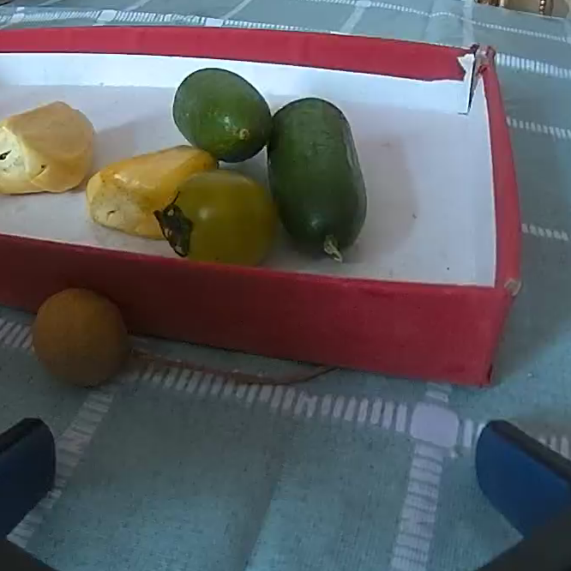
The small brown fruit at <81, 343> is the target. Which way does the green tomato at <220, 219> have to move in the image to reach it, right or left? Answer in JSON.
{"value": "left"}
with the small brown fruit at <81, 343> as reference, is the green tomato at <220, 219> up or down in the image
Answer in JSON.
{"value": "up"}
To get the whole cucumber at <315, 169> to the small brown fruit at <81, 343>, which way does it have to go in the frame: down or up? Answer in JSON.
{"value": "down"}
To get the small brown fruit at <81, 343> over to the whole cucumber at <315, 169>, would it have to go right or left in the image? Answer in JSON.
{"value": "right"}
Is the width of the small brown fruit at <81, 343> under 6 cm? Answer in JSON.
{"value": true}
